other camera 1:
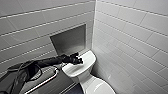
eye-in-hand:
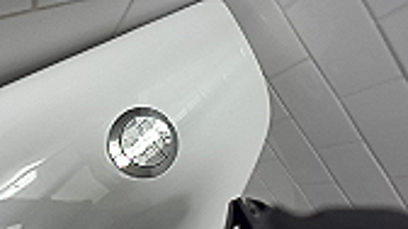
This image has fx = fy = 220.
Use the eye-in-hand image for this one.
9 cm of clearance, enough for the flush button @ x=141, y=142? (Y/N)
Y
